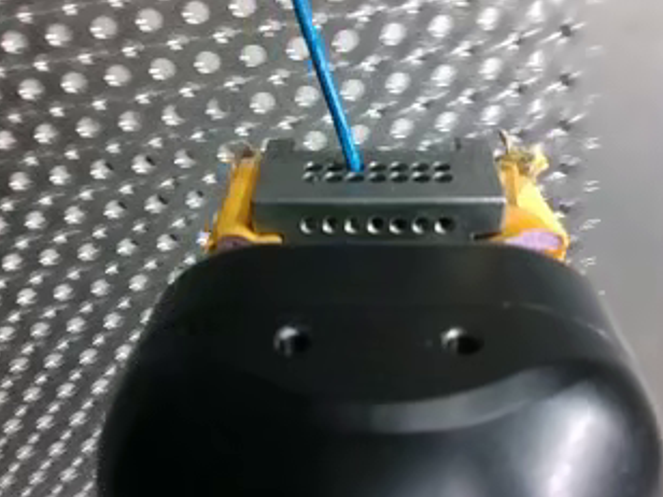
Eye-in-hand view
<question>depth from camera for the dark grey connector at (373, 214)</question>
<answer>~12.1cm</answer>
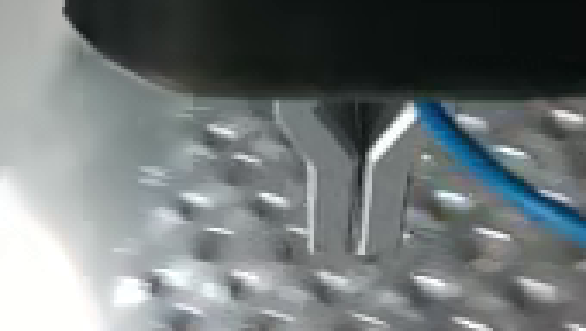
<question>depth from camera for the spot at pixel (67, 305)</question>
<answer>~23.1cm</answer>
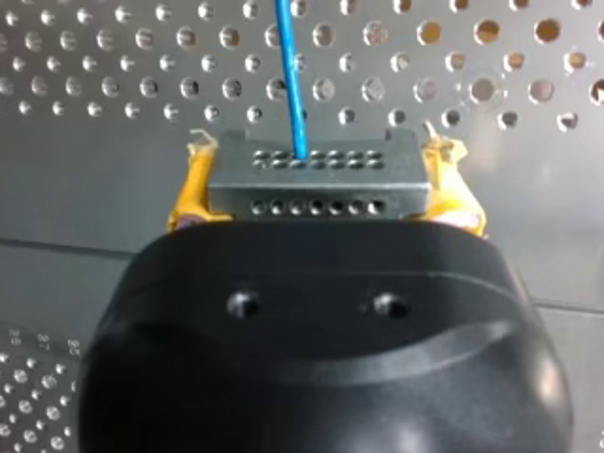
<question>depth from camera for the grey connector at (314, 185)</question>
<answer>~11.7cm</answer>
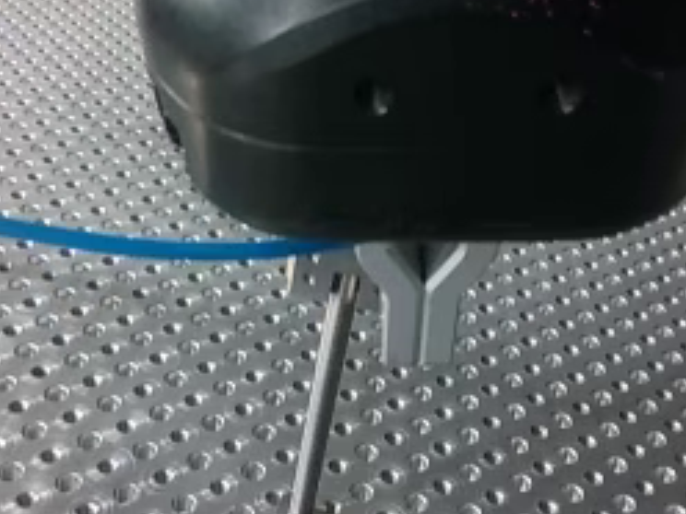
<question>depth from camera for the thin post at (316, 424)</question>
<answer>~25.5cm</answer>
